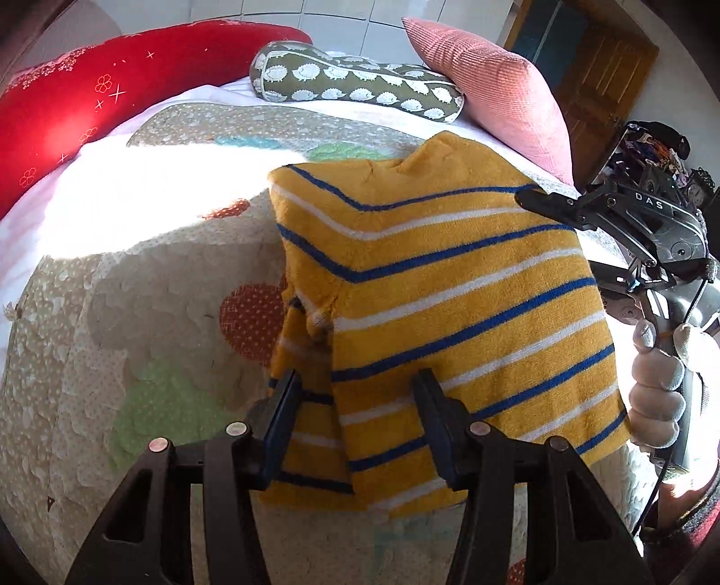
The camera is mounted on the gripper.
- How far is it from the patchwork quilt located at (135,288) over to point (517,277)?
A. 9.6 in B. 14.6 in
- A
- I'm trying to figure out how much farther back the patchwork quilt located at (135,288) is than point (487,330). Any idea in inches?
- 0.9 in
- Which is closer to where the photo was taken from, point (352,305) or point (262,218)?
A. point (352,305) B. point (262,218)
- A
- Kindly provide the distance between point (262,218) and the yellow striped sweater located at (450,288).
A. 3.6 in B. 10.4 in C. 6.1 in D. 2.1 in
- C
- Please determine how far apart point (325,494) and point (352,305) are.
A. 0.9 in B. 2.3 in C. 3.7 in D. 1.4 in
- C
- What is the depth value of the yellow striped sweater located at (450,288)?
A. 5.2 in B. 18.9 in C. 2.8 in D. 9.9 in
- A
- So how far away from us is point (369,535) in this picture?
A. 2.2 in B. 8.1 in C. 4.2 in
- C
- Please report the distance between the lens and point (517,277).
A. 5.2 in B. 17.0 in C. 9.4 in
- A
